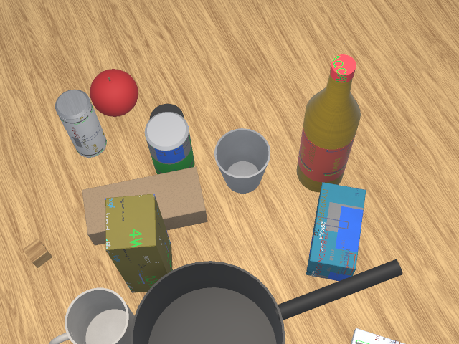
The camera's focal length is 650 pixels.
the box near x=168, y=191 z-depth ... 100.1cm
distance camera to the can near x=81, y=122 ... 98.4cm
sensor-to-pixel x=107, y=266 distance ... 100.5cm
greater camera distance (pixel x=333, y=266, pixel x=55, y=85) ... Pixel x=55, y=85
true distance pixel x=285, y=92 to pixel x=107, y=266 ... 42.2cm
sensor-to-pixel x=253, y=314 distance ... 96.2cm
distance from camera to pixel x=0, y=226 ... 103.8cm
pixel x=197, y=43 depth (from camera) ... 118.2cm
